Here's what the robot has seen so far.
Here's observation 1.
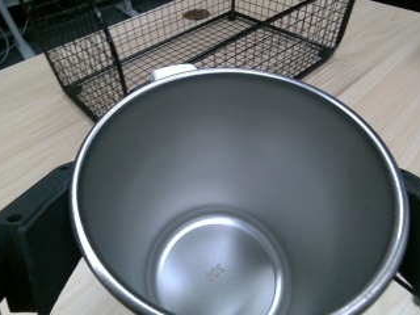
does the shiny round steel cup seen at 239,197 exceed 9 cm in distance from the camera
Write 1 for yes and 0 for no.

1

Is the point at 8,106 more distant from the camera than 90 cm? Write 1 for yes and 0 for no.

0

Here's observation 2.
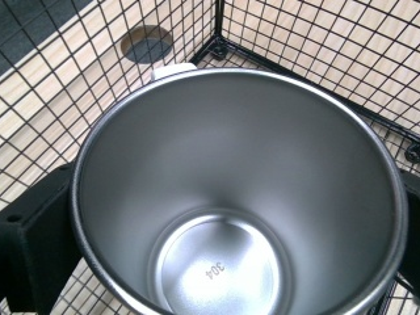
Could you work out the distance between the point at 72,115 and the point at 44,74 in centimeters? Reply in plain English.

It's about 6 cm.

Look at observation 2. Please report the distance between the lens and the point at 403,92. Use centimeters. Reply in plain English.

It's roughly 25 cm from the lens.

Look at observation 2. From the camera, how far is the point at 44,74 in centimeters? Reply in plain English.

25 cm, roughly.

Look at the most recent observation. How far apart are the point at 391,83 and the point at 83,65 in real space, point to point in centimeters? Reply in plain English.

28 cm

